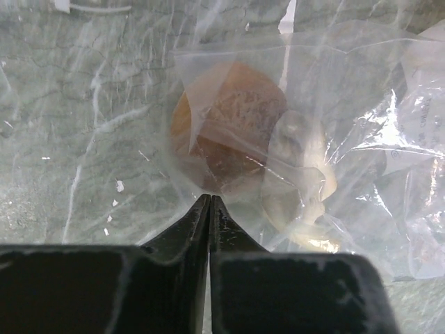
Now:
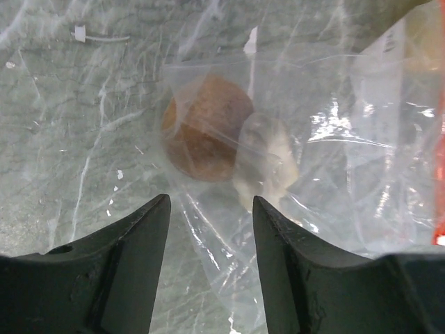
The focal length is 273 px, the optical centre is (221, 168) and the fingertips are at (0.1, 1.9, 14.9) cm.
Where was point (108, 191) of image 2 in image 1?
[105, 207]
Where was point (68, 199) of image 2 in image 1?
[55, 217]
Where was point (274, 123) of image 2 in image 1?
[311, 124]
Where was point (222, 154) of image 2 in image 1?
[248, 167]
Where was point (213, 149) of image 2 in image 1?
[238, 163]
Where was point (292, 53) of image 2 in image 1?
[336, 33]
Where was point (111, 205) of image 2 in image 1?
[110, 223]
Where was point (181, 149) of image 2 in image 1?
[199, 166]
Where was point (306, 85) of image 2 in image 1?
[349, 74]
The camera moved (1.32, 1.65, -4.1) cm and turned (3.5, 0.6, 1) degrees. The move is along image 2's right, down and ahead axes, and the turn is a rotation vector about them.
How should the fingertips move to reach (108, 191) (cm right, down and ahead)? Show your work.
In image 1: (105, 207)
Lens distortion: small
With the camera's turn undone = (105, 207) rotated by (-3.5, -0.6, -1) degrees = (101, 226)
Shift in y = 226 - 191 = 35 px
Pixels from centre = 226 - 168 = 58 px
Depth = (focal length * move down - pixels from centre * move ahead) / shift = (273 * 1.65 - 58 * (-4.1)) / 35 = (450.45 - (-237.8)) / 35 = 688.25 / 35 = 19.7 cm
Right of the camera ≈ -8.3 cm
Down from the camera ≈ 1.7 cm
From the fingertips = (right, down, depth) - fingertips = (-8.3, 1.7, 19.7) - (0.1, 1.9, 14.9) = (-8.4, -0.2, 4.8) cm
Would the fingertips close on that exact spot? no
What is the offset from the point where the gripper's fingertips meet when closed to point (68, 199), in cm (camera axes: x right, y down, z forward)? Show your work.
In image 1: (55, 217)
Lens distortion: small
With the camera's turn undone = (55, 217) rotated by (-3.5, -0.6, -1) degrees = (50, 238)
Shift in y = 238 - 199 = 39 px
Pixels from centre = 238 - 168 = 70 px
Depth = (focal length * move down - pixels from centre * move ahead) / shift = (273 * 1.65 - 70 * (-4.1)) / 39 = (450.45 - (-287)) / 39 = 737.45 / 39 = 18.9 cm
Right of the camera = (x - centre x) * depth / focal length = (68 - 221) * 18.9 / 273 = -10.6 cm
Down from the camera = (y - centre y) * depth / focal length = (199 - 168) * 18.9 / 273 = 2.1 cm
From the fingertips = (right, down, depth) - fingertips = (-10.6, 2.1, 18.9) - (0.1, 1.9, 14.9) = (-10.7, 0.2, 4.0) cm
Would the fingertips close on that exact spot? no
